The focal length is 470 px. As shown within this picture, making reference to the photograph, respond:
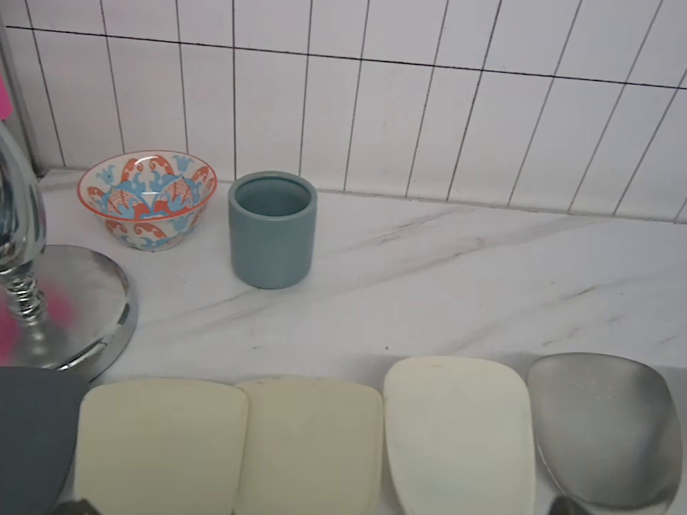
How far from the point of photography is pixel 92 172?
40.0 cm

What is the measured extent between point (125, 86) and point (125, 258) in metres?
0.201

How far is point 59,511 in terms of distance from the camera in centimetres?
8.3

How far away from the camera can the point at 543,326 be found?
16.49 inches

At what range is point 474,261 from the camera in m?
0.475

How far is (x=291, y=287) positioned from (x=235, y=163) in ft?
0.687

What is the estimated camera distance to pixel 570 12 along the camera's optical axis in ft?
1.604

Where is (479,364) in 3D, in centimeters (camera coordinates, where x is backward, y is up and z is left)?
(-30.9, -6.3, -8.4)

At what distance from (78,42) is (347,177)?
1.057 feet

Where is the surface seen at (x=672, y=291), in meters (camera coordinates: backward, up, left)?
(-0.484, -0.030, -0.309)

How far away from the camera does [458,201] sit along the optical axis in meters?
0.601

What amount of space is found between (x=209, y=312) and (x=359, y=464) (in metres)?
0.168

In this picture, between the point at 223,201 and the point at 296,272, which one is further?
the point at 223,201

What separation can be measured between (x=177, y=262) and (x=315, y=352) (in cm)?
15.0

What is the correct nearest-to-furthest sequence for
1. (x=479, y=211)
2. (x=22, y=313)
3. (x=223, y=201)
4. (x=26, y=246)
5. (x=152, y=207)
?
(x=26, y=246) < (x=22, y=313) < (x=152, y=207) < (x=223, y=201) < (x=479, y=211)

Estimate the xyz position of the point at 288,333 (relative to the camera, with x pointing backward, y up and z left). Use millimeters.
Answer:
(-369, -56, 44)

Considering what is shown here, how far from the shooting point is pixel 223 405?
10.33 inches

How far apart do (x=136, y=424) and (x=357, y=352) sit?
0.171 metres

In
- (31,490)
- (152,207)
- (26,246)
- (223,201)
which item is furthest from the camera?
(223,201)

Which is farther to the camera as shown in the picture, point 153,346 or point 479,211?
point 479,211

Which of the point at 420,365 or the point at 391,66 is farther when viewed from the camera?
the point at 391,66

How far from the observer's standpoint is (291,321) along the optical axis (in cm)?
37.9

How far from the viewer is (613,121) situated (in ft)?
1.831
